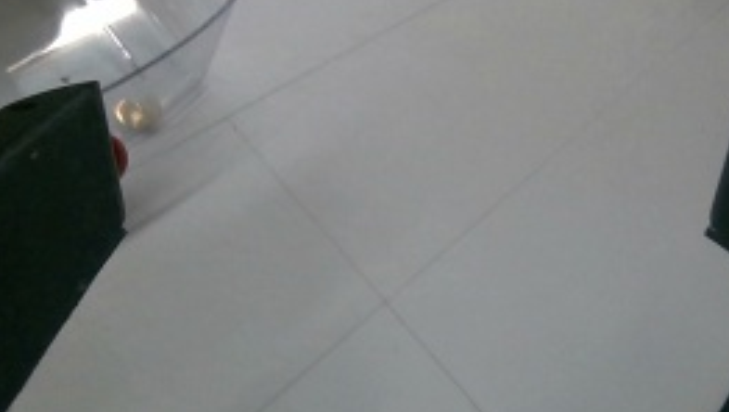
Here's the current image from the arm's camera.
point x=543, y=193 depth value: 24.5 centimeters
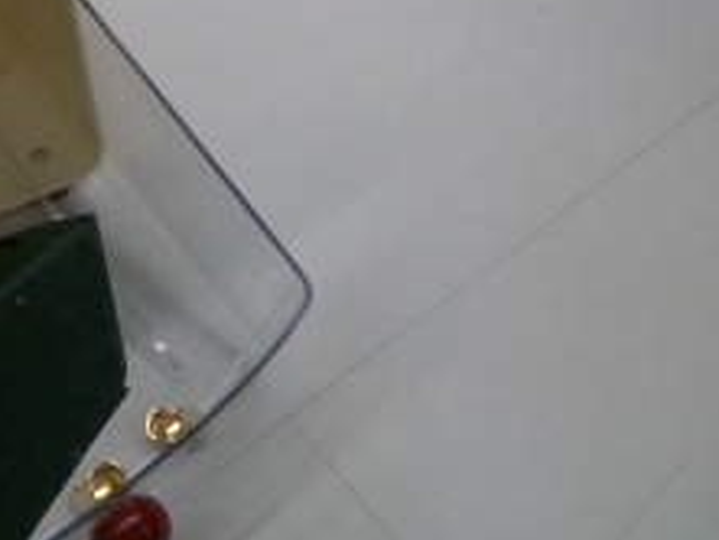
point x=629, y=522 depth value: 20.3 centimeters
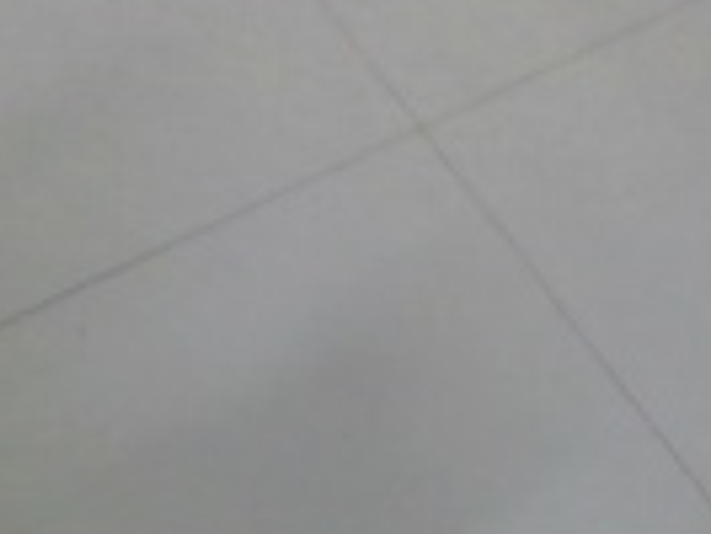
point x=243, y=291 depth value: 19.9 centimeters
